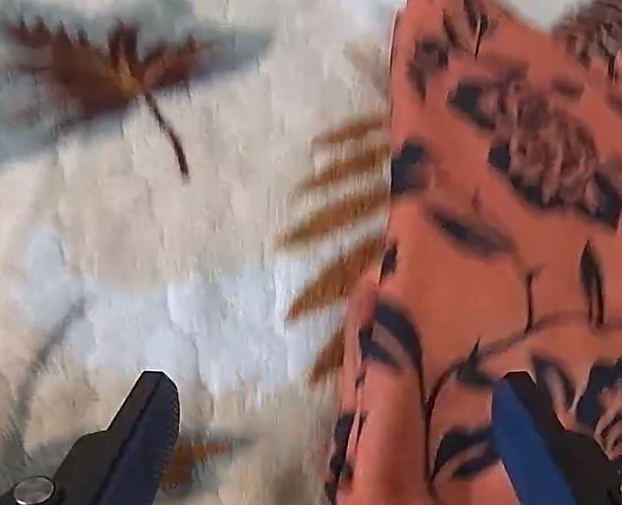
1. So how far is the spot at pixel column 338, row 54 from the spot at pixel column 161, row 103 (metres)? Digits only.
0.086
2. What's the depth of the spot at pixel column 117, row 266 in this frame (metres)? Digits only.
0.172
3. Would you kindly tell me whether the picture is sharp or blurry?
The picture is somewhat blurry, with soft edges on the printed patterns.
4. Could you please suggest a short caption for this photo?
Gripper above patterned fabrics
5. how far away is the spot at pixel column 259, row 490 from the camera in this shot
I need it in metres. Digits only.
0.142
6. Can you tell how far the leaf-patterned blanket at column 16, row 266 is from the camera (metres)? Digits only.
0.167
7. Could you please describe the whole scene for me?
An orange cloth printed with dark flowers and leaves lies on the right, over a pale, soft-looking fabric decorated with brown leaves. The two dark and blue fingers of a gripper reach in from the bottom corners.
